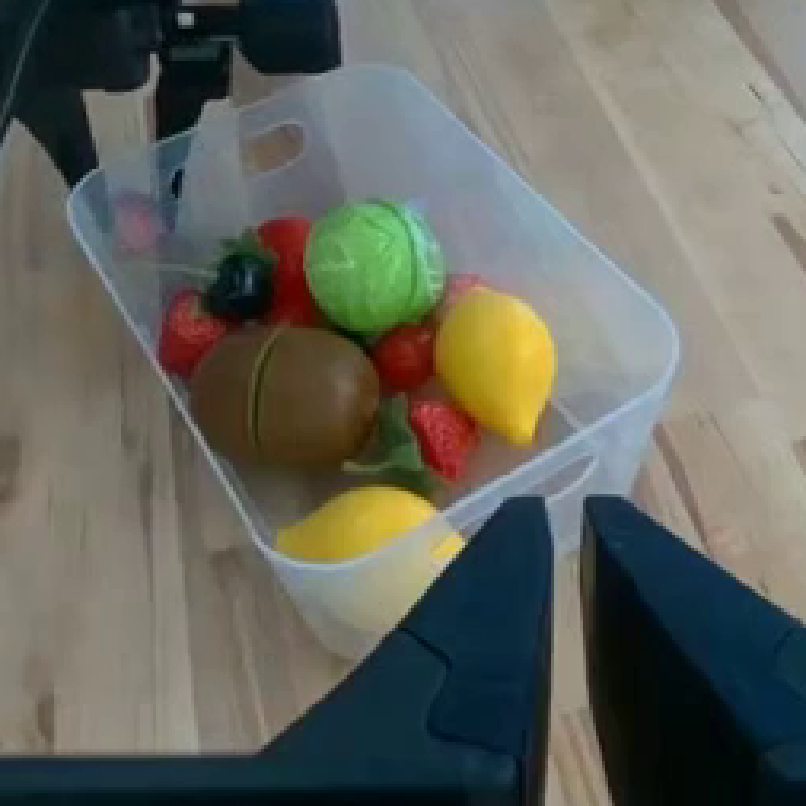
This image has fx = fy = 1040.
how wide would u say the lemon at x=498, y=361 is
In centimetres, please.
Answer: Approx. 4.2 centimetres.
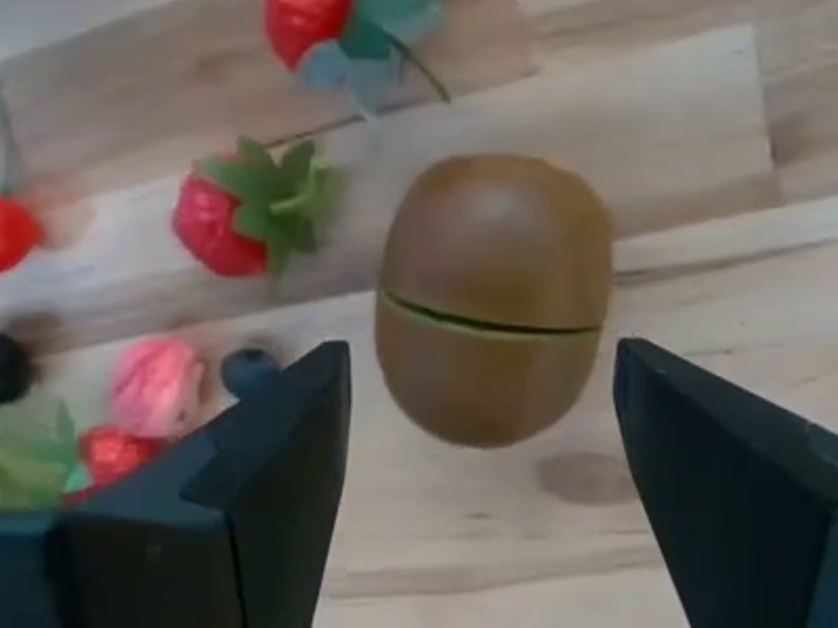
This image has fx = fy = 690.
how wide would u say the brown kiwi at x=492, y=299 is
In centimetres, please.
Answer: Approx. 5.0 centimetres.
